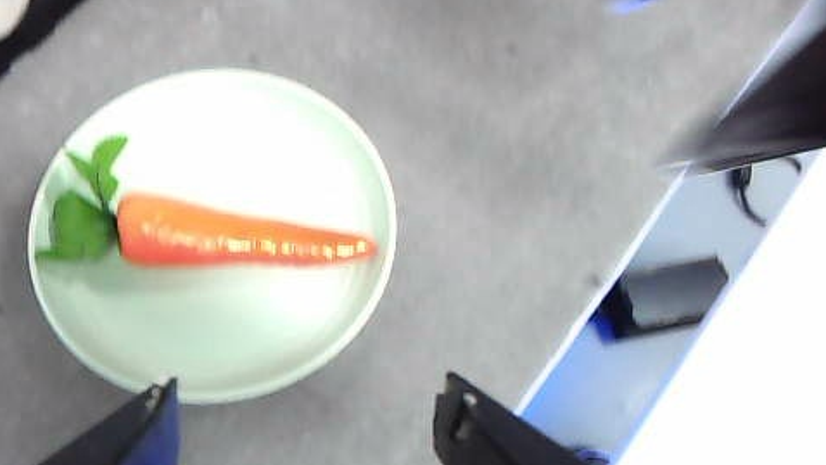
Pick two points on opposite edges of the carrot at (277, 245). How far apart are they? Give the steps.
Physical size ≈ 13.9 cm
Endpoints: (116, 225), (368, 257)
Apparent size = √((368 - 116)² + (257 - 225)²) = 254 px
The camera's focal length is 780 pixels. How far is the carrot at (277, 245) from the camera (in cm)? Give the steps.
Depth = focal length · physical size / apparent size = 780 · 13.9 / 254 = 42.7 cm
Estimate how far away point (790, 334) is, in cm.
42.2
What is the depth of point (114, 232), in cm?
44.8
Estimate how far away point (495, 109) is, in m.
0.490
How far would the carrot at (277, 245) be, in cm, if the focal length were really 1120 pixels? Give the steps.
Depth = focal length · physical size / apparent size = 1120 · 13.9 / 254 = 61.3 cm
